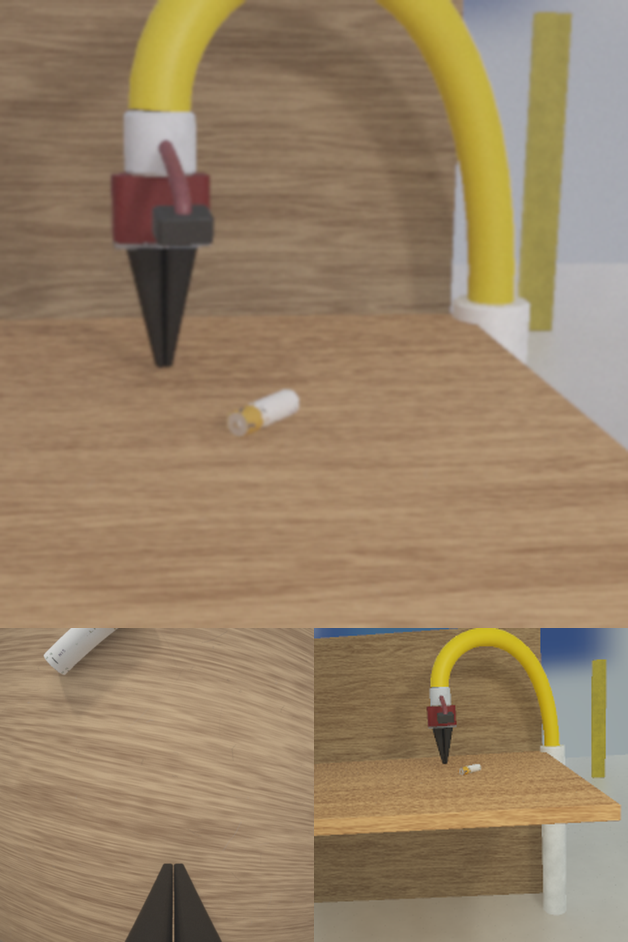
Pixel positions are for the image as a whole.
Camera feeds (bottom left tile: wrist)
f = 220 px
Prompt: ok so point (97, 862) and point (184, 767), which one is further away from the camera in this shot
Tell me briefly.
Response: Looks like point (97, 862).

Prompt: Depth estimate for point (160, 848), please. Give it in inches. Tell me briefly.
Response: Depth: 6.1 in.

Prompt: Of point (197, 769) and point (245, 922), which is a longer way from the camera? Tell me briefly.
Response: Farther: point (245, 922)

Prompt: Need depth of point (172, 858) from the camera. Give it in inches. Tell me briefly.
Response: Point (172, 858) sits about 6.1 in away.

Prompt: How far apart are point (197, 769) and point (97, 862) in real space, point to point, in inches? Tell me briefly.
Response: It's about 4.1 in.

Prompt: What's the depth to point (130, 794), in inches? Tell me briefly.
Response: 5.7 in.

